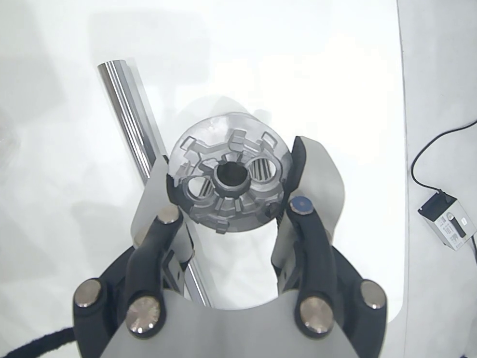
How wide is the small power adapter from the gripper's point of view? ~13.5 cm
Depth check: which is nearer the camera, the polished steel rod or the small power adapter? The polished steel rod
